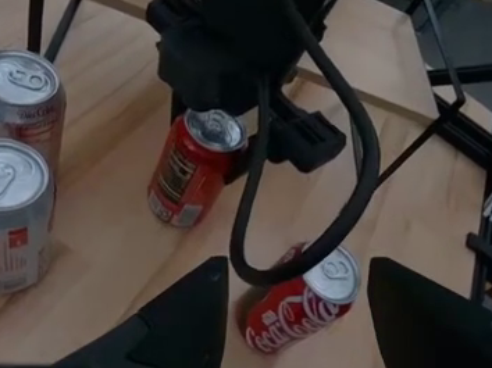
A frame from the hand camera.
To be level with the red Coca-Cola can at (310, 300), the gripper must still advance 0.187 m.
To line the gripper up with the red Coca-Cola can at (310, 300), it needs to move 0.026 m to the right.
